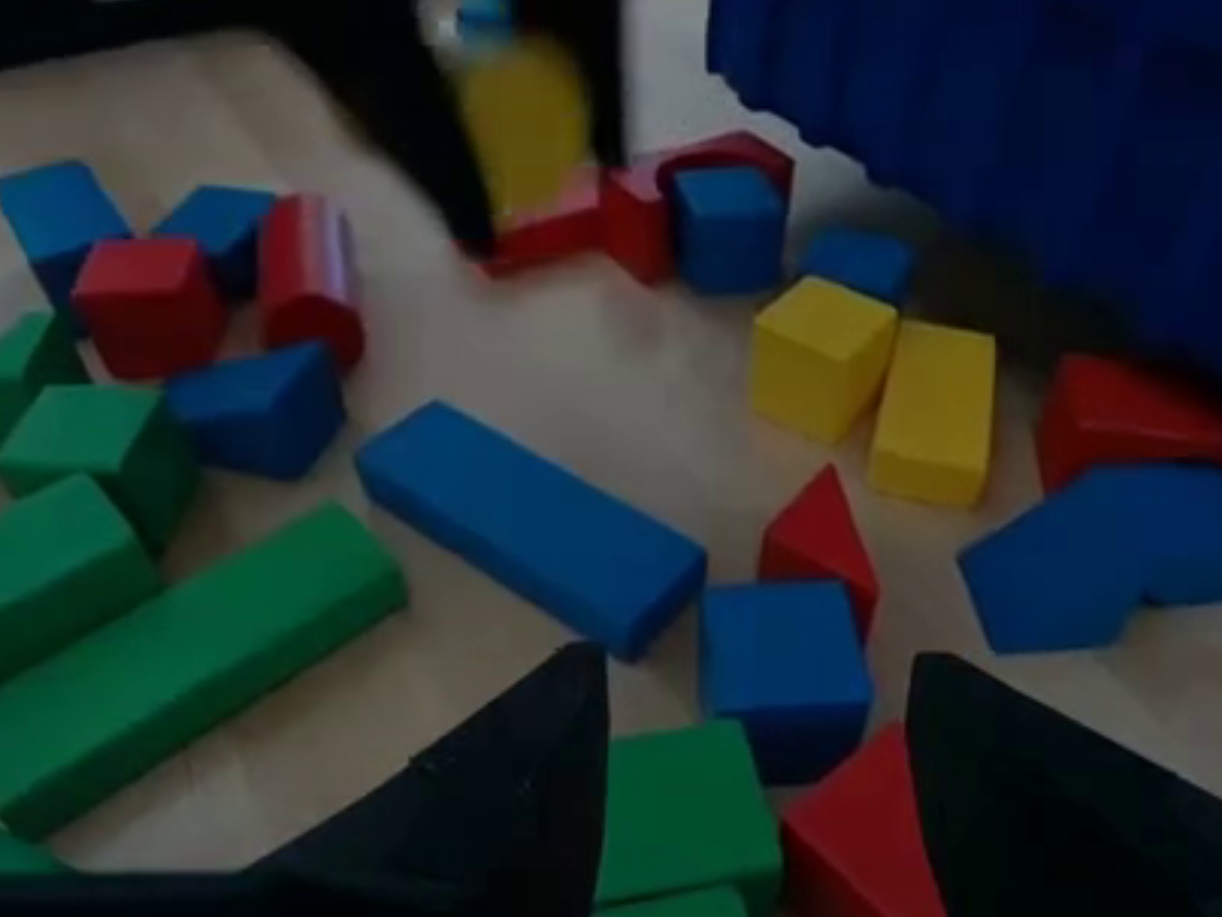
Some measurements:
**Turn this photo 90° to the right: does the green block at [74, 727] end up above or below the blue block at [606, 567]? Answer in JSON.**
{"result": "above"}

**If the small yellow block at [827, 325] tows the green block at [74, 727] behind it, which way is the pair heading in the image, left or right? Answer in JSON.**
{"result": "right"}

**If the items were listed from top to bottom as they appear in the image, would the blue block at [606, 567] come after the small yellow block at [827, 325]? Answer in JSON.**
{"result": "yes"}

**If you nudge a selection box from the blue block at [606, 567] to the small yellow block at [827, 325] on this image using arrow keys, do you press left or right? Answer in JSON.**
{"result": "right"}

